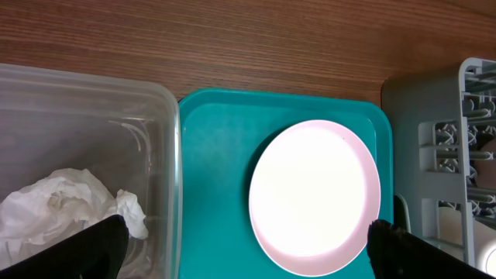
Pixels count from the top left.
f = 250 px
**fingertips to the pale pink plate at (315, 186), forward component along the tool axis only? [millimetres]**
Approximately 195 mm.

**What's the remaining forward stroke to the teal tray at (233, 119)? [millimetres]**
Close to 206 mm.

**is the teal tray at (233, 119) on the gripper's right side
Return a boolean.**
false

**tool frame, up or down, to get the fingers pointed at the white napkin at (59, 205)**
To aim directly at the white napkin at (59, 205), the end effector must shift, in its own frame, down.

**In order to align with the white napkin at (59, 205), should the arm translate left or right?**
I'm going with left.

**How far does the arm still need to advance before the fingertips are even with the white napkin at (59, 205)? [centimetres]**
Still 7.9 cm.

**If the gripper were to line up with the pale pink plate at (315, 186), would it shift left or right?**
I'd say right.

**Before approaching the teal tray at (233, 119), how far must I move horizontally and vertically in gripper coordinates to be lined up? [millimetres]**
The sideways and vertical offset from the gripper's axis to the teal tray at (233, 119) is 17 mm left and 36 mm down.

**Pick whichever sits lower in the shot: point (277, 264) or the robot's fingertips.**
Point (277, 264) is lower in the shot.

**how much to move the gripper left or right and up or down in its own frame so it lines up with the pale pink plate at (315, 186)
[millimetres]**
The gripper should go 87 mm right and 124 mm down.

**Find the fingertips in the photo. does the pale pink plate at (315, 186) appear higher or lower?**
The pale pink plate at (315, 186) is higher in the photo.

